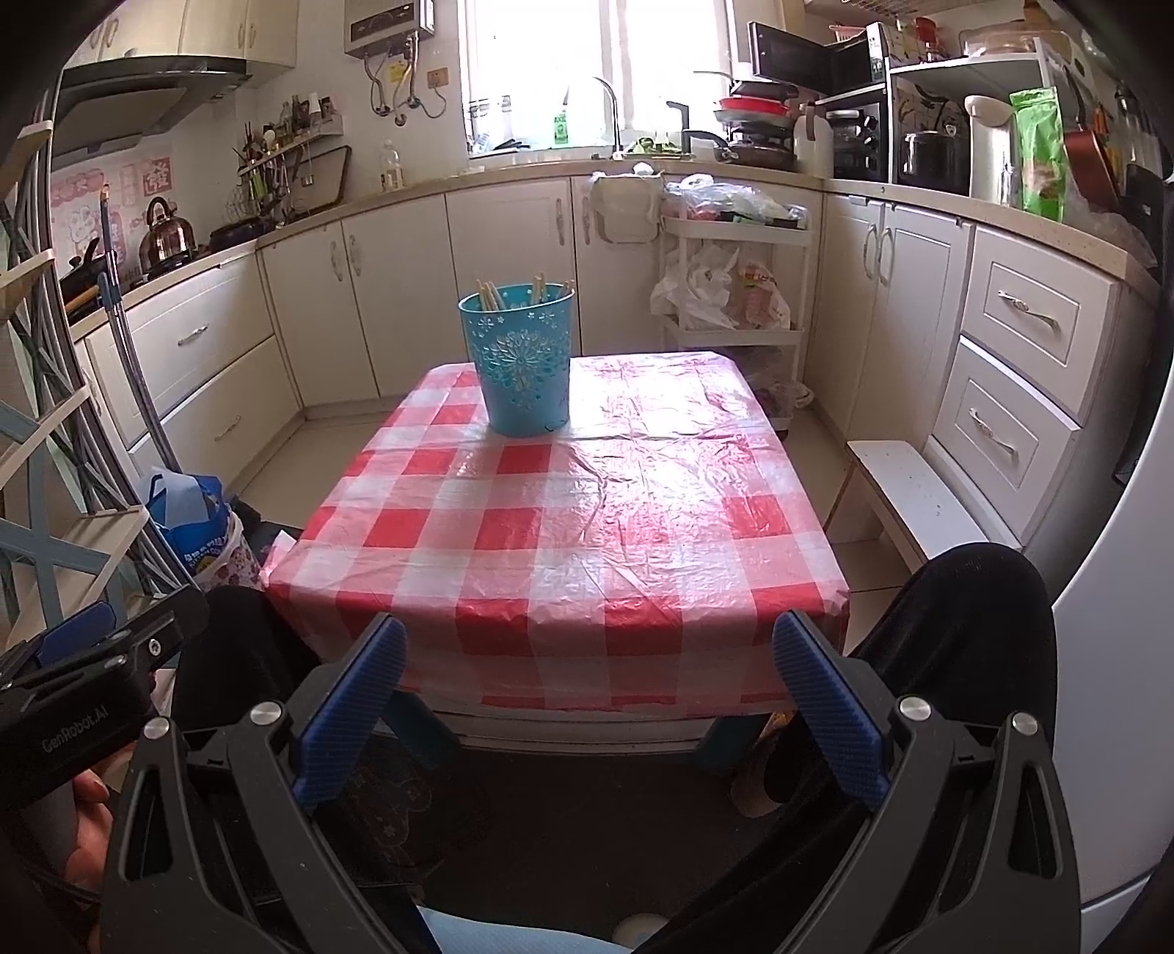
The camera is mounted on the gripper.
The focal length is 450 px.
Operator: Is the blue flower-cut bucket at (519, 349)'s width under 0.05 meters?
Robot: no
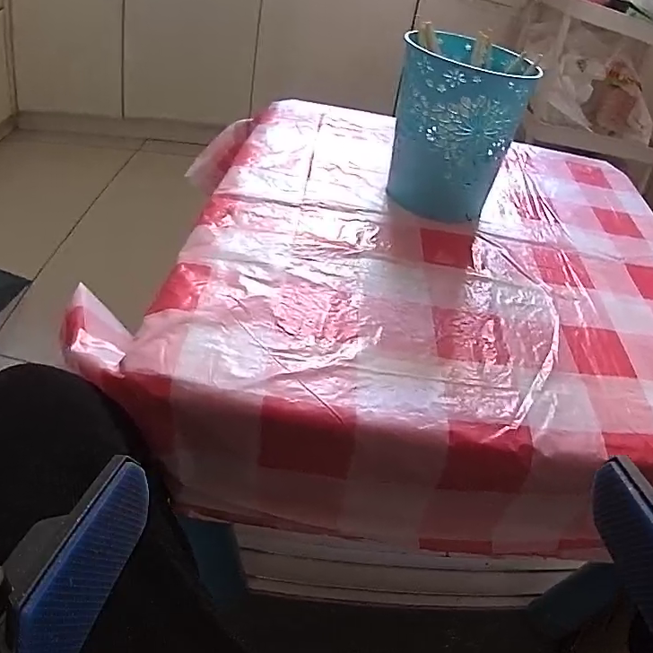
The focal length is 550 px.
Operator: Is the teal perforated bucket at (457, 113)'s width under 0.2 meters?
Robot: yes
